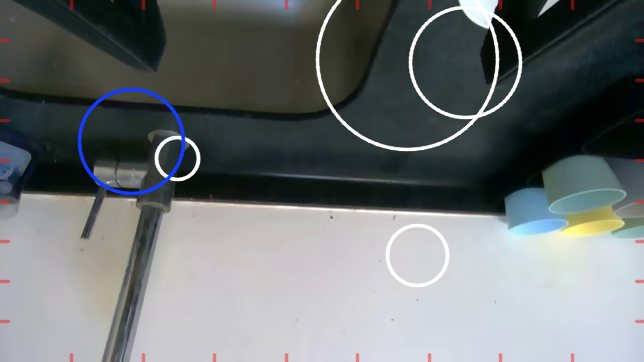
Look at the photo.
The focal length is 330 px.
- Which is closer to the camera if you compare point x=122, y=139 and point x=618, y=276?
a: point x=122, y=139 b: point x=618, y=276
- a
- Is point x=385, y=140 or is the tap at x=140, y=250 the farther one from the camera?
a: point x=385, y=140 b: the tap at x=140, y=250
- a
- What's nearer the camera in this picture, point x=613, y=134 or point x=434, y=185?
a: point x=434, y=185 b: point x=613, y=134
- b
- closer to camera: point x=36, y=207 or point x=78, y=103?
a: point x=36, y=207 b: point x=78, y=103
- b
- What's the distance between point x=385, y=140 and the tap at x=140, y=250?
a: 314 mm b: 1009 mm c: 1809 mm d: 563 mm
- a
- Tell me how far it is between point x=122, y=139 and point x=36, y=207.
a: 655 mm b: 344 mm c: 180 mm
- c
